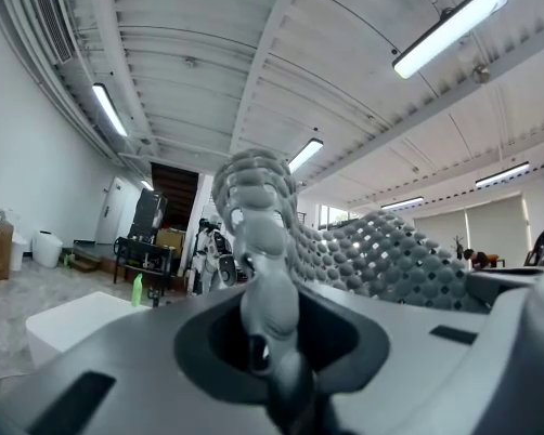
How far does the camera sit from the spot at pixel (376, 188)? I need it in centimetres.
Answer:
366
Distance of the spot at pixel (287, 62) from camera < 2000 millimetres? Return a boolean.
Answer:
true
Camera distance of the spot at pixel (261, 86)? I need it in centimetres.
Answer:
153
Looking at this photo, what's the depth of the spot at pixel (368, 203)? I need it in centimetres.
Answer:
420
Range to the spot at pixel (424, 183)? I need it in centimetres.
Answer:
273
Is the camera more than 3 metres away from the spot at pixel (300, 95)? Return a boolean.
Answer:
false
